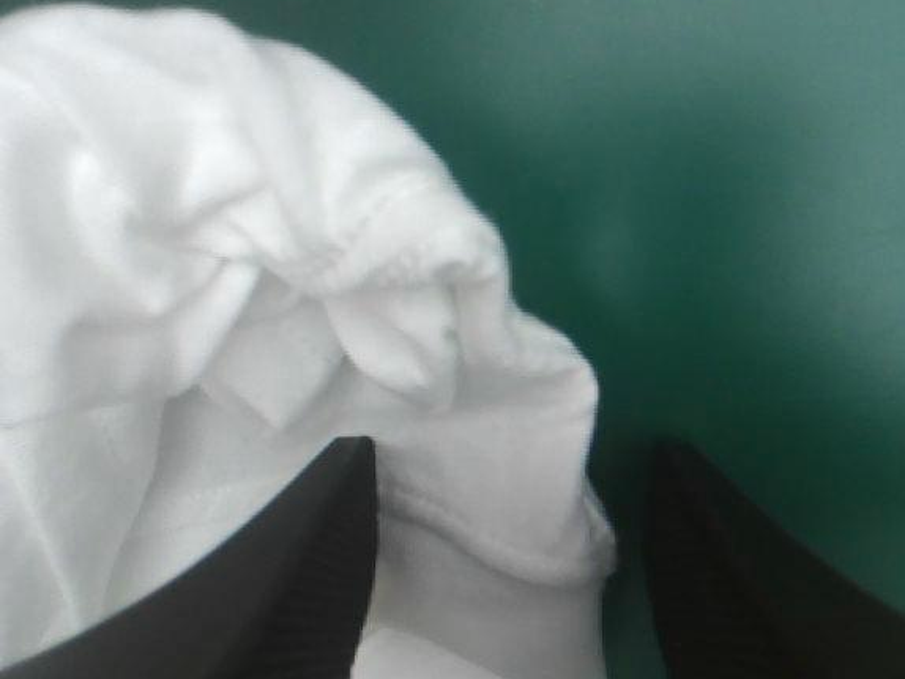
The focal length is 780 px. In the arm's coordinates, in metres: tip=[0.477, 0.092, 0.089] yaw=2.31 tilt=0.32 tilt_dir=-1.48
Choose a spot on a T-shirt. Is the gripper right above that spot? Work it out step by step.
T-shirt: pixel (475, 471)
Where the gripper would land: (511, 495)
Gap right in the image ≈ -0.005 m
Gap up in the image ≈ 0.005 m
Image right, in the arm's axes = (cos(yaw), sin(yaw)) = (cos(2.31), sin(2.31)) = (-0.674, 0.739)
Image up, in the arm's axes = (-sin(yaw), cos(yaw)) = (-0.739, -0.674)
Move = gap right * image right + gap up * image up = -0.005 * (-0.674, 0.739) + 0.005 * (-0.739, -0.674) = (0.000, -0.007) m
Target = tip + move = (0.477, 0.092) + (0.000, -0.007) = (0.477, 0.085) m
Length of the move = sqrt(0.000^2 + (-0.007)^2) = 0.007 m
Lined up (within 0.02 m)? 0.007 < 0.02, so yes
